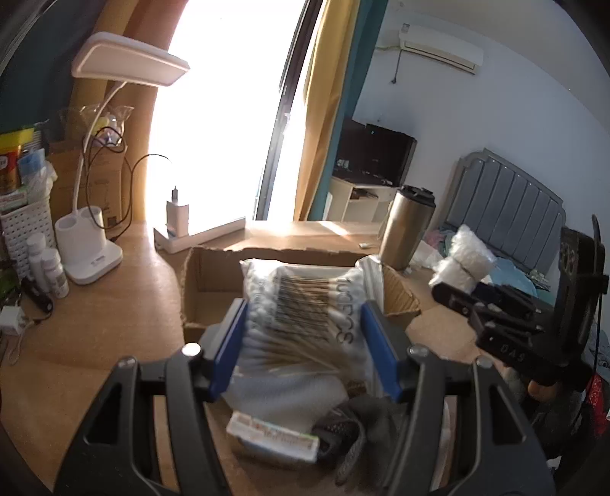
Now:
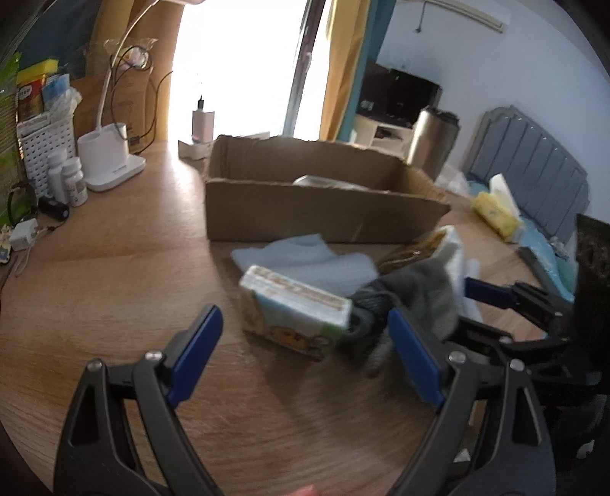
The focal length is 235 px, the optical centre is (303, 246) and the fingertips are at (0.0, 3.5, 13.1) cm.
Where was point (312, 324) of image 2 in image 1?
[288, 459]
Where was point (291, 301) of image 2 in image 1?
[270, 444]
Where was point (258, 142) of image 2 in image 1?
[232, 255]
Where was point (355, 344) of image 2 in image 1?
[325, 460]
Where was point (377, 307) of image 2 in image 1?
[345, 430]
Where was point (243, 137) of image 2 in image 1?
[216, 250]
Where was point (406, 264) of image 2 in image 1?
[372, 388]
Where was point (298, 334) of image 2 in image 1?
[278, 461]
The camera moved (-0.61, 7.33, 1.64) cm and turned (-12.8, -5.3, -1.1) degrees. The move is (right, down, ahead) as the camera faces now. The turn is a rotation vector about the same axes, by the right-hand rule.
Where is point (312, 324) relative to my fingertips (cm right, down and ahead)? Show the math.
Same point in image 1: (288, 459)
Lens distortion: too large to triangulate
Depth ≈ 12.1 cm
Right of the camera ≈ 0.5 cm
Down from the camera ≈ 4.2 cm
Offset = (right, down, depth) - fingertips = (0.5, 4.2, 12.1) - (0.0, 3.5, 13.1) = (0.5, 0.7, -1.0) cm
Between the fingers? yes
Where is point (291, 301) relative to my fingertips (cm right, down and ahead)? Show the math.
Same point in image 1: (270, 444)
Lens distortion: too large to triangulate
Depth ≈ 12.5 cm
Right of the camera = (x - centre x) · depth / focal length = (291 - 303) · 12.5 / 235 = -0.6 cm
Down from the camera = (y - centre y) · depth / focal length = (301 - 246) · 12.5 / 235 = 2.9 cm
Offset = (right, down, depth) - fingertips = (-0.6, 2.9, 12.5) - (0.0, 3.5, 13.1) = (-0.6, -0.6, -0.6) cm
Between the fingers? yes
